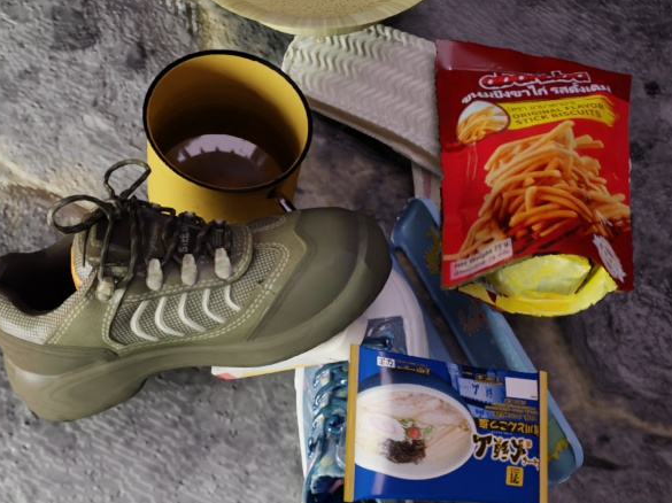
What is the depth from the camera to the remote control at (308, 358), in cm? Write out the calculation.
Edges: (215, 376), (367, 324)
Actual size parallel to the image plane ≈ 9.8 cm
Size in pixels = √((367 − 215)² + (376 − 324)²) = 161 px
Focal length ≈ 1050 px
Distance from the camera = focal length × actual size / size in pixels = 1050 × 9.8 / 161 = 63.9 cm
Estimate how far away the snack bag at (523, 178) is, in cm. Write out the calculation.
Edges: (534, 55), (534, 316)
Actual size parallel to the image plane ≈ 17.3 cm
Size in pixels = 316 − 55 = 261 px
Distance from the camera = focal length × actual size / size in pixels = 1050 × 17.3 / 261 = 69.6 cm
